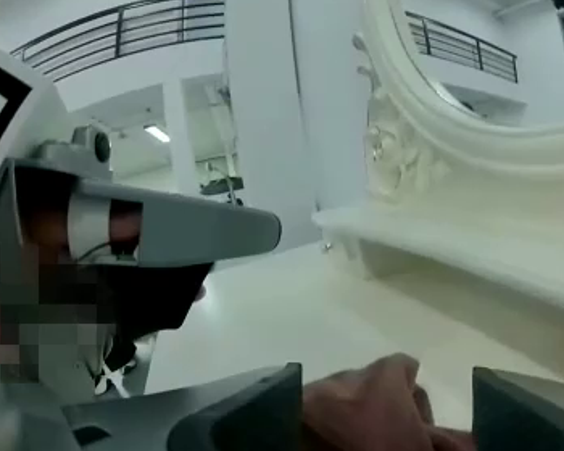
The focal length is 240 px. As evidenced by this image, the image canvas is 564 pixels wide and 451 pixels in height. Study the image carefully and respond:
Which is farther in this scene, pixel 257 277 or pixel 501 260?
pixel 257 277

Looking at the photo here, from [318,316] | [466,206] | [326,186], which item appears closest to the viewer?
[466,206]

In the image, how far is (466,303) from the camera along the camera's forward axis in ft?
0.67

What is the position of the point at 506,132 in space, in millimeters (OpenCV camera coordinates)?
(195, -95, 155)

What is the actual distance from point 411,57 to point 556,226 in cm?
30.8

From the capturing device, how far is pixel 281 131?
90.4cm

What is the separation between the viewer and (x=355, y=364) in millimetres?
193

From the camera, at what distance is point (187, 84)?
2.83 meters

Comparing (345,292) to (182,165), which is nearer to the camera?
(345,292)

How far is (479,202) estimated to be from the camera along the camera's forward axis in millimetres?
213

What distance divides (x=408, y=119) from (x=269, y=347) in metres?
0.34

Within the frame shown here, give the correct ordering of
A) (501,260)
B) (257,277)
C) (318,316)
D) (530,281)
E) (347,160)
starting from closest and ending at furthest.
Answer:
(530,281) → (501,260) → (318,316) → (257,277) → (347,160)

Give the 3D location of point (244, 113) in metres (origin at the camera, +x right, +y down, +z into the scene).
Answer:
(-0.149, -0.391, 0.882)

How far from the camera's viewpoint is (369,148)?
0.41 meters

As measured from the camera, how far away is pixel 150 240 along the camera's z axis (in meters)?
0.12

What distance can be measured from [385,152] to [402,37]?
0.18 m

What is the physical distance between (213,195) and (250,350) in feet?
6.14

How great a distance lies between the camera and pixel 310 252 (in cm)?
57.1

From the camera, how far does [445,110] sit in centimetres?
23.4

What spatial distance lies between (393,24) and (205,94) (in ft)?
11.36

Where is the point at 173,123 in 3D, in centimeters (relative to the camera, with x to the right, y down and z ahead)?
(-121.1, -108.0, 269.3)

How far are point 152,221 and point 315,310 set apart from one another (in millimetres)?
250
